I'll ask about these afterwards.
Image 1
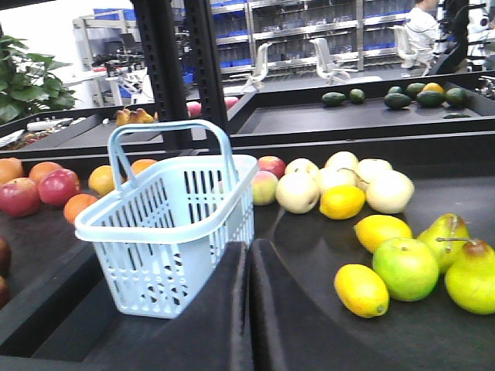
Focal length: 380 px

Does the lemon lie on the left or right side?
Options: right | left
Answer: right
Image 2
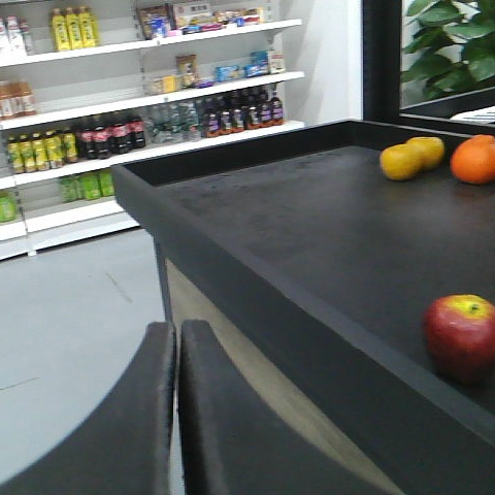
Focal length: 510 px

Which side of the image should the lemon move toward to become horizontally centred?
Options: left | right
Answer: left
